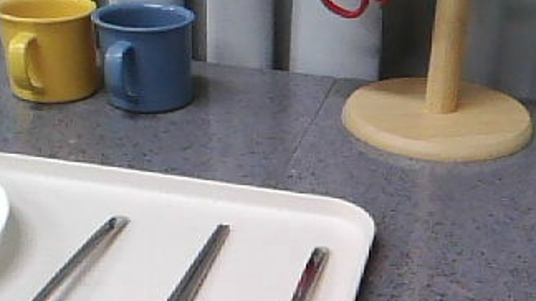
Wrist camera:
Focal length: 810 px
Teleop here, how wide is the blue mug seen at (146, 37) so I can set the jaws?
Something like 6.8 cm.
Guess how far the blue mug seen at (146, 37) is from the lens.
Maybe 59.9 cm.
